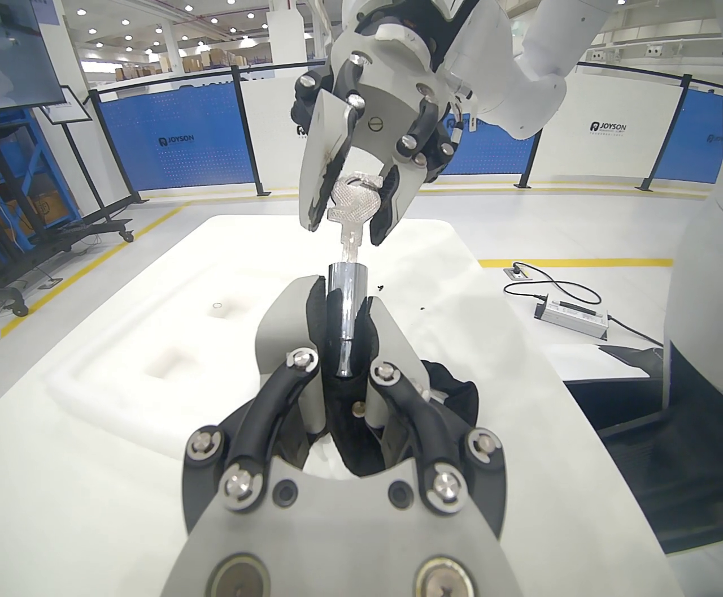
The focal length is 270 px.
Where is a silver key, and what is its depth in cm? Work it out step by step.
Location: (355, 193)
Edge pixels: (328, 211), (367, 220)
Apparent size = √((367 - 328)² + (220 - 211)²) = 40 px
Real size ≈ 1.9 cm
Depth = focal length × real size / apparent size = 270 × 1.9 / 40 = 12.8 cm
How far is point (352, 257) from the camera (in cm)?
12.8
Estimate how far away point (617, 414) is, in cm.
53.5
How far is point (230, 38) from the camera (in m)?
3.59
